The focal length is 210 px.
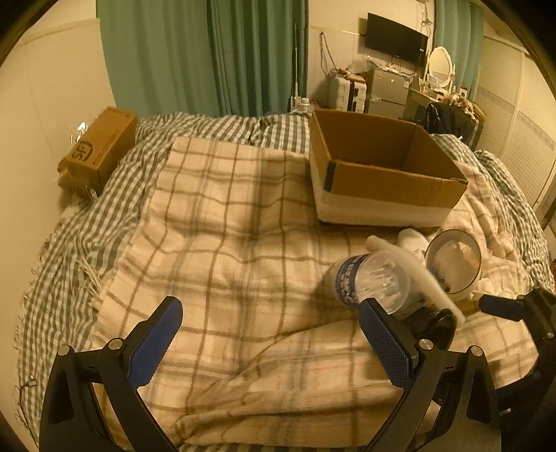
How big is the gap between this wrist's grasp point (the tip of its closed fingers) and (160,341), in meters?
0.072

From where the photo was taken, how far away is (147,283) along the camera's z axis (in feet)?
0.743

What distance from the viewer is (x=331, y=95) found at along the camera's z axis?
5.270 ft

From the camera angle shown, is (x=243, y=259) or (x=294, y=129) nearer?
(x=243, y=259)

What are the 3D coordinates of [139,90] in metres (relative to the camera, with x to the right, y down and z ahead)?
(-0.600, -0.675, 0.671)

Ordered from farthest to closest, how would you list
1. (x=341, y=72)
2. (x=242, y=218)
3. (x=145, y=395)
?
(x=341, y=72)
(x=242, y=218)
(x=145, y=395)

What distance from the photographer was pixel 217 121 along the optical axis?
0.435 metres

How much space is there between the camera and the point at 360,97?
143.6 cm

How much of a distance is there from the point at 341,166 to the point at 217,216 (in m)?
0.184

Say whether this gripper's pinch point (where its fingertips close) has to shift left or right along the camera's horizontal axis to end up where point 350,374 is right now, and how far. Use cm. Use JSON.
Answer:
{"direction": "right", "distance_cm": 6.8}

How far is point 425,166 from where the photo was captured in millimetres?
294

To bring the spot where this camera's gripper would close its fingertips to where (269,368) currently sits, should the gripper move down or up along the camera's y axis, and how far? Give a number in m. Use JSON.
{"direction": "down", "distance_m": 0.086}

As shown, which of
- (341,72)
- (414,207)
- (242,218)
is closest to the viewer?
(414,207)

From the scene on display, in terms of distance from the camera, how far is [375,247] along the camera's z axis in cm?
21.8

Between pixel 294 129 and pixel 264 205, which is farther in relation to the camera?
pixel 294 129

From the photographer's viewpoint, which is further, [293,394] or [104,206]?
[104,206]

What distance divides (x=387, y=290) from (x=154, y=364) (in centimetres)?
20.0

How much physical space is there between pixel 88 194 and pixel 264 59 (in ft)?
6.899

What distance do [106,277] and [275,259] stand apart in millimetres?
211

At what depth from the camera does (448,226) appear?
0.268 m

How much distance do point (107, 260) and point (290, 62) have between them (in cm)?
228.8

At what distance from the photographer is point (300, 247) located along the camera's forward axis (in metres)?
0.266

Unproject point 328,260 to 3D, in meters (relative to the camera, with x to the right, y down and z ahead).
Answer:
(0.073, 0.028, 0.259)

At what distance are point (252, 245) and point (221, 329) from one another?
0.385 ft

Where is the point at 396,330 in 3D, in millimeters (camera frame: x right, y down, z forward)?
(54, 39, 73)

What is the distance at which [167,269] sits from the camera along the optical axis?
243 millimetres

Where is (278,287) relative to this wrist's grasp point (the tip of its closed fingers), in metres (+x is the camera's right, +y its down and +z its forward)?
(0.010, 0.019, 0.099)
